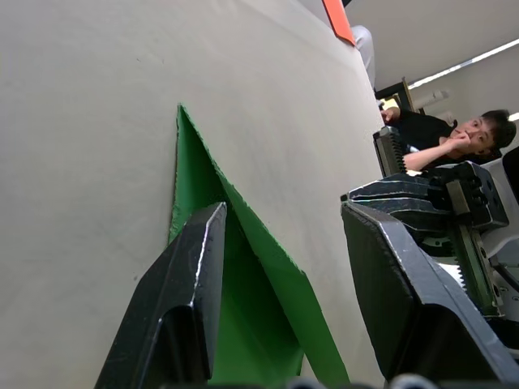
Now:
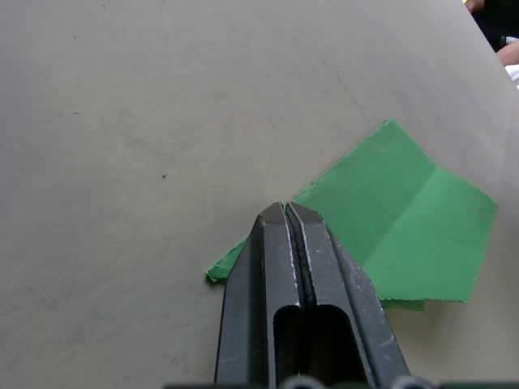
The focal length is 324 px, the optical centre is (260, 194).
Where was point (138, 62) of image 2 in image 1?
[133, 171]
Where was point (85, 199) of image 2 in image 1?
[72, 295]
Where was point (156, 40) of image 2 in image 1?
[151, 150]
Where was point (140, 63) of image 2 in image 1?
[135, 171]
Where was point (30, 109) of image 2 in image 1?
[43, 210]
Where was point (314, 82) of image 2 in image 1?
[261, 193]
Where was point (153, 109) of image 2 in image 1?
[138, 214]
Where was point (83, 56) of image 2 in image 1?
[92, 163]
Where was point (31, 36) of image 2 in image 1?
[56, 143]
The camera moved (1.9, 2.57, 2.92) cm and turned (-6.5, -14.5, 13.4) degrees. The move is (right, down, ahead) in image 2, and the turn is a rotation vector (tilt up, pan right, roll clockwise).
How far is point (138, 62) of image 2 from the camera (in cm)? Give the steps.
Same point in image 1: (133, 171)
Lens distortion: small
With the camera's turn undone = (133, 171) rotated by (6.5, 14.5, -13.4) degrees = (214, 156)
Shift in y = 156 - 62 = 94 px
Pixels from centre = 156 - 194 = -38 px
Depth = (focal length * move down - pixels from centre * move ahead) / shift = (324 * 2.57 - (-38) * 2.92) / 94 = (832.68 - (-110.96)) / 94 = 943.64 / 94 = 10.0 cm
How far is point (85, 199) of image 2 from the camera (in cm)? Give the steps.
Same point in image 1: (72, 295)
Lens distortion: small
With the camera's turn undone = (72, 295) rotated by (6.5, 14.5, -13.4) degrees = (193, 275)
Shift in x = 193 - 85 = 108 px
Pixels from centre = 193 - 260 = -67 px
Depth = (focal length * move right - pixels from centre * move ahead) / shift = (324 * 1.9 - (-67) * 2.92) / 108 = (615.6 - (-195.64)) / 108 = 811.24 / 108 = 7.5 cm
